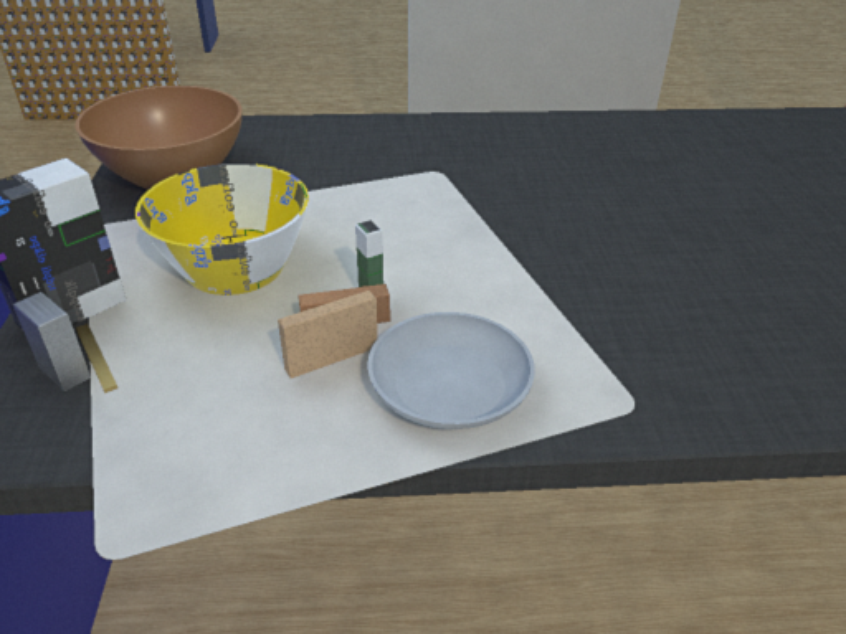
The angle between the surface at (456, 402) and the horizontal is 0 degrees.
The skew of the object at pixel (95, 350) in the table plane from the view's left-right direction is 57 degrees.
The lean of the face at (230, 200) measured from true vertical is 24 degrees.
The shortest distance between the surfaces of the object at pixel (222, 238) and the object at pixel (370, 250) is 5.0 centimetres.
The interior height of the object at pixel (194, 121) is 6.6 centimetres.
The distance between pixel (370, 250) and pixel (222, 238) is 17.8 centimetres.
